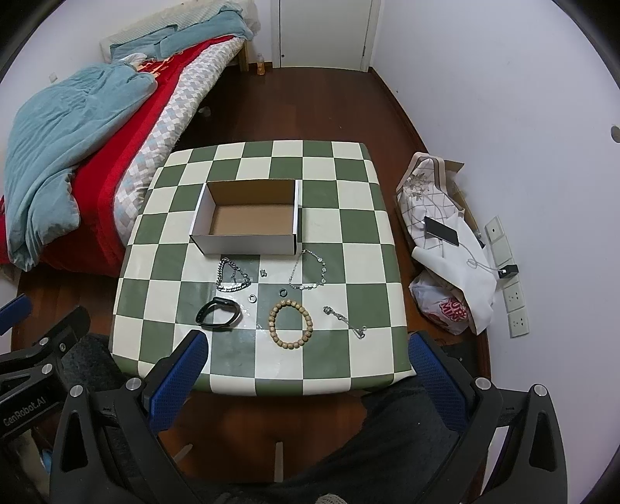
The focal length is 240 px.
Can you tell if the spot at 333,112 is closer to the camera than the spot at 143,324? Yes or no?
Answer:
No
The spot at 412,271 vs the spot at 259,362: how much deeper into the scene is the first (mm)?
Answer:
579 mm
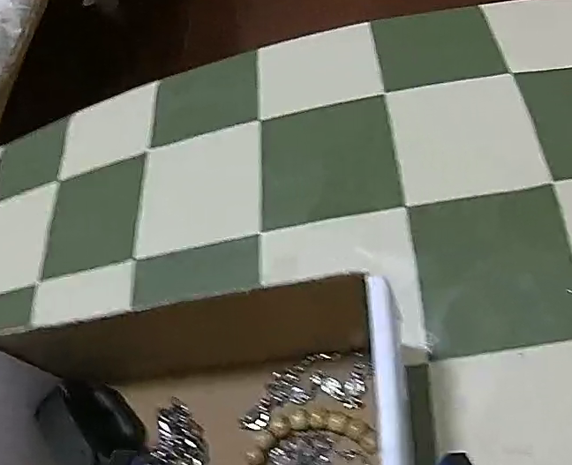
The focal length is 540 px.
Can you tell if the spot at 210,309 is closer to the camera than the spot at 209,48? Yes or no?
Answer:
Yes
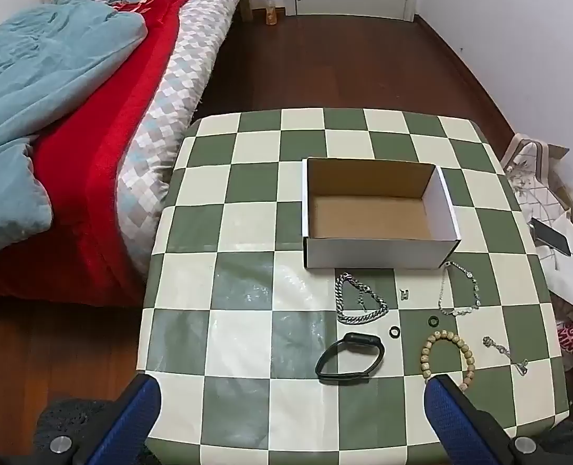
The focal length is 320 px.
Can you tell if the spot at 233,462 is closer to the camera than the spot at 208,288? Yes or no?
Answer:
Yes
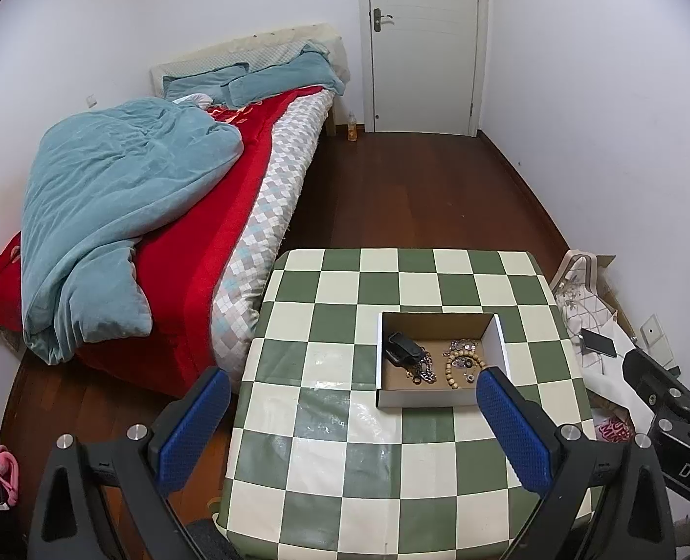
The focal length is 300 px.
Can you tell if the spot at 228,521 is closer to the camera than the spot at 573,328? Yes or no?
Answer:
Yes
